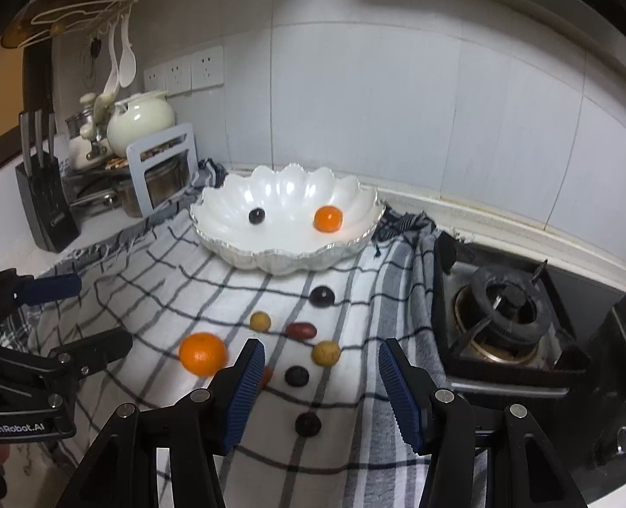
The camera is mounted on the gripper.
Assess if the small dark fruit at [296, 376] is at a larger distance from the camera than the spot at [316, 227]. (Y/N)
N

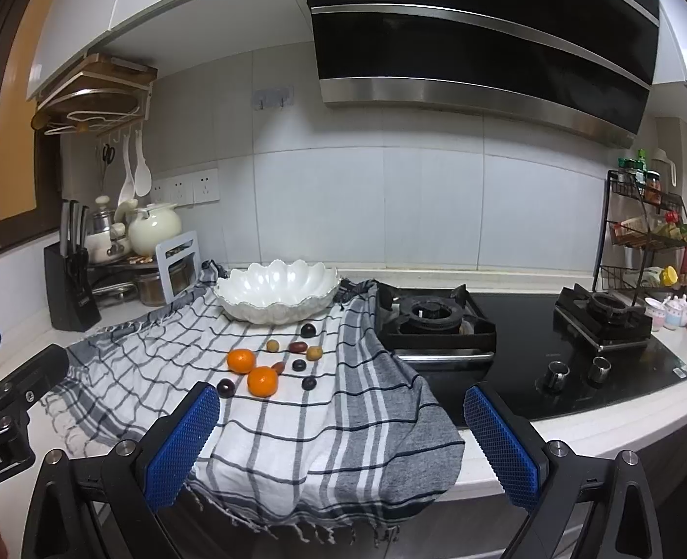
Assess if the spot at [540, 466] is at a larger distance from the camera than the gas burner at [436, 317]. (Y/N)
N

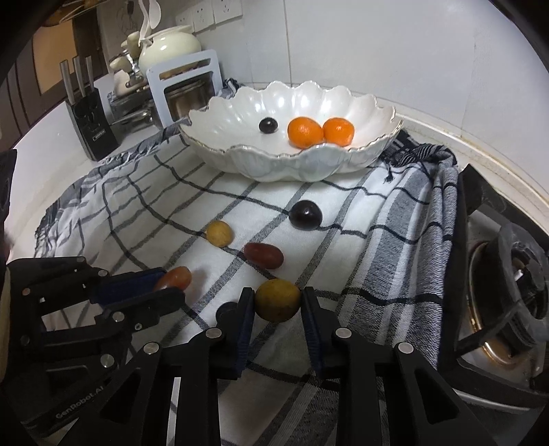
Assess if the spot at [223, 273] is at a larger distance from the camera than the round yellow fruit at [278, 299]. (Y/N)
Y

